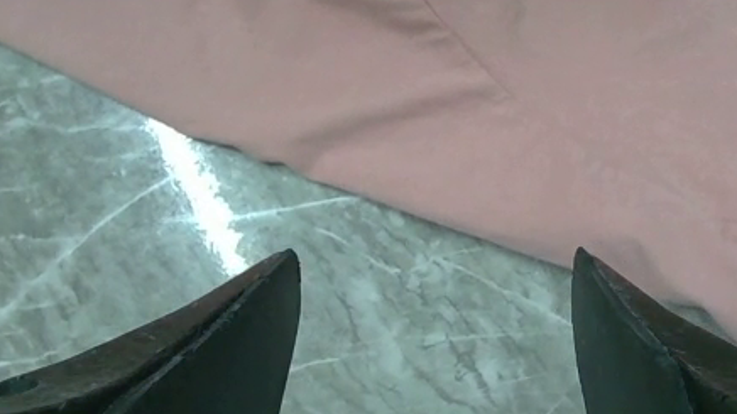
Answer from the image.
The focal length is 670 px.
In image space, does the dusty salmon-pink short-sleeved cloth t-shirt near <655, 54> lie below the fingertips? no
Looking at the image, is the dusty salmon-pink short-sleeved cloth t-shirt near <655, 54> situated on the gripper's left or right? right
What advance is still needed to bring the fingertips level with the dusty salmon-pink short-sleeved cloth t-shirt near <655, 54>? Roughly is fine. 0.19 m
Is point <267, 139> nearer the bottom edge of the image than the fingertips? no
